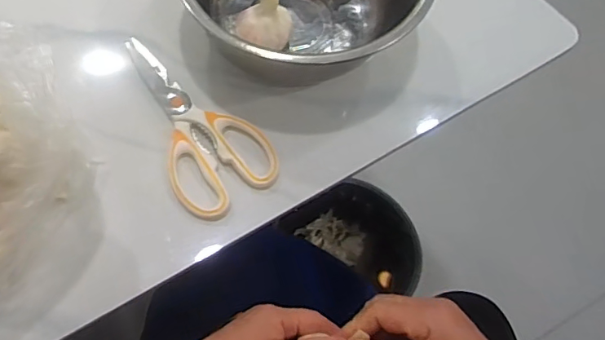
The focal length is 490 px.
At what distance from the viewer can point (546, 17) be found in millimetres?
558

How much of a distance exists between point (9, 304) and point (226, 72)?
0.916ft

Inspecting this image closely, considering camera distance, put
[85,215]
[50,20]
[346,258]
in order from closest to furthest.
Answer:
[85,215]
[50,20]
[346,258]

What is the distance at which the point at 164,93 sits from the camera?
45.7cm

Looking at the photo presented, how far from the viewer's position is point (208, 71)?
0.47m

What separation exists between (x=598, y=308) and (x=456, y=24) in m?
1.01

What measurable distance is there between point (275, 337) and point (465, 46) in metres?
0.34

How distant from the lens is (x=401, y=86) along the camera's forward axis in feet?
1.62

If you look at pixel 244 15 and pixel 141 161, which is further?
pixel 244 15

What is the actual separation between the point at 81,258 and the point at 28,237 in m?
0.05

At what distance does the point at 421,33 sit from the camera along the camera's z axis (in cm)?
52.4

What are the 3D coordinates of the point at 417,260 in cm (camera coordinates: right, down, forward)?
(18.1, 14.8, 89.6)

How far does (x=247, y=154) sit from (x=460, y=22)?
0.26 meters

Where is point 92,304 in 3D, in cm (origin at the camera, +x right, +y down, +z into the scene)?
(-16.8, 10.8, 37.5)

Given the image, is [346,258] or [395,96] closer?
[395,96]

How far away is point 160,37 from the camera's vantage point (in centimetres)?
47.7

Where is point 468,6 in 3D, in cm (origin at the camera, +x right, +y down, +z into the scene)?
(16.4, -16.9, 54.4)

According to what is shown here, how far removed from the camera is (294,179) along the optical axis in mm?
442

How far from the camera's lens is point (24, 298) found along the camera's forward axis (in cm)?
36.8

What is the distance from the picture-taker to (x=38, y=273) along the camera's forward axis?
1.236 ft

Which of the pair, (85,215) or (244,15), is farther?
(244,15)

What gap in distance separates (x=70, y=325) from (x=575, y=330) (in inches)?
49.63

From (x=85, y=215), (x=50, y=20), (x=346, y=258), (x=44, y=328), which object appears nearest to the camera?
(x=44, y=328)
